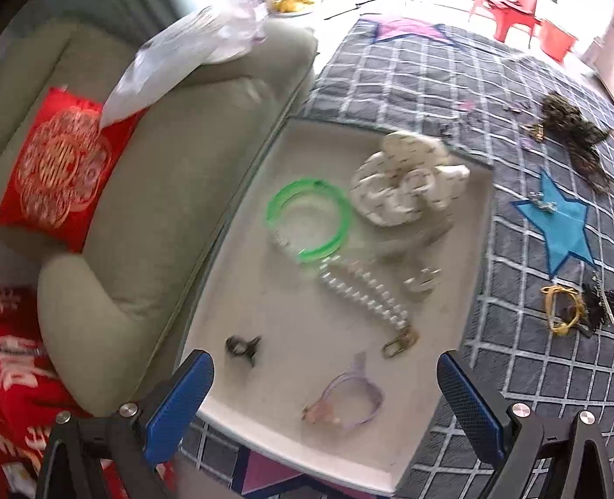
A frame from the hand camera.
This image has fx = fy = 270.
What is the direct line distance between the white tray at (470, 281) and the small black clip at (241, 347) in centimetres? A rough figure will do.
20
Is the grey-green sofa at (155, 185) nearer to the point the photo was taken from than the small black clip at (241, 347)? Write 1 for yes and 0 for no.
0
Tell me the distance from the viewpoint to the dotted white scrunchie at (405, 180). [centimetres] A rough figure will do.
21
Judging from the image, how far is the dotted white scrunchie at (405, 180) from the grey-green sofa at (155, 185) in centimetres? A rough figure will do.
44
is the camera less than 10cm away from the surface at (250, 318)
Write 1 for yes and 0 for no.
0
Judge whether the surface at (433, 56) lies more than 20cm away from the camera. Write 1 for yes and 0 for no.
1
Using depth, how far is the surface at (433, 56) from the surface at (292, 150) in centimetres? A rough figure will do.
29
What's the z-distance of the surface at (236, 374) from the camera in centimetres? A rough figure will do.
22
